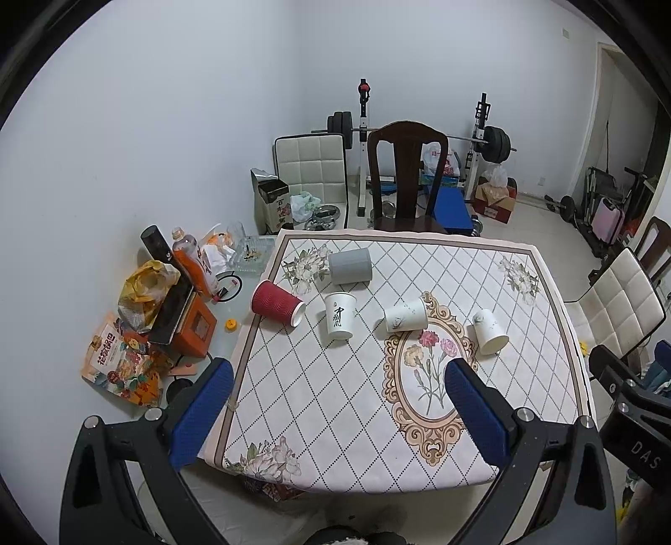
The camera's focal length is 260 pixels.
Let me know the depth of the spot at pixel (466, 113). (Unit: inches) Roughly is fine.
68 inches
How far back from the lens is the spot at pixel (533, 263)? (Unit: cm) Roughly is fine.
69 centimetres
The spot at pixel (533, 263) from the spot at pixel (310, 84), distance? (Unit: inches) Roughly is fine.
83 inches
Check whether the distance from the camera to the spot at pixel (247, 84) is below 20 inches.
No
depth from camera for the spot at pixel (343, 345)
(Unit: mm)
571 millimetres
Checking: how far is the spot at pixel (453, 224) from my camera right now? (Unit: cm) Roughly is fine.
164 centimetres
